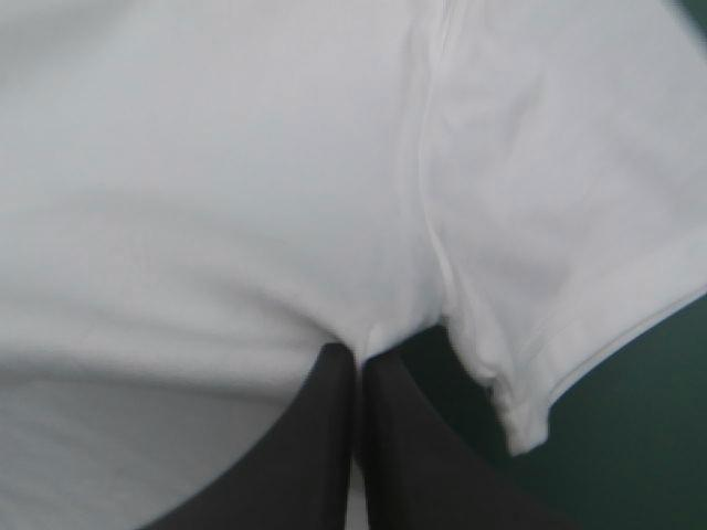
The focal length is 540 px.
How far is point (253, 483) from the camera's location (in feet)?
0.224

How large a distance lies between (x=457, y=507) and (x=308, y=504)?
17 mm

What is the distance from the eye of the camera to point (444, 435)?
8.2 cm

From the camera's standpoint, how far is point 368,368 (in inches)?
4.17

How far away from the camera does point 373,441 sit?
0.091 metres

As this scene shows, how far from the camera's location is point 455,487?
0.068m

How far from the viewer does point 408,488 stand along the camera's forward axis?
68 millimetres

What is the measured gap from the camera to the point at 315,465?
7.3cm

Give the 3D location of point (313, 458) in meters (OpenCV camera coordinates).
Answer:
(-0.005, 0.030, 0.075)

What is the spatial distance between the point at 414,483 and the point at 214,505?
2.4cm

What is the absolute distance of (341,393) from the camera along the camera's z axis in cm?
9.5

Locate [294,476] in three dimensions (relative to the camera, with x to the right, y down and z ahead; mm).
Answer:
(-7, 30, 70)

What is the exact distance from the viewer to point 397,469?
0.239 ft

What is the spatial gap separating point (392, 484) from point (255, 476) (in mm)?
17

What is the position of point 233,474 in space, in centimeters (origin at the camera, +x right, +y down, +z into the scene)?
(-1.5, 3.0, 7.1)

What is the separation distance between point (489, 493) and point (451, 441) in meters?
0.014

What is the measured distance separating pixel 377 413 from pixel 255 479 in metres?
0.027
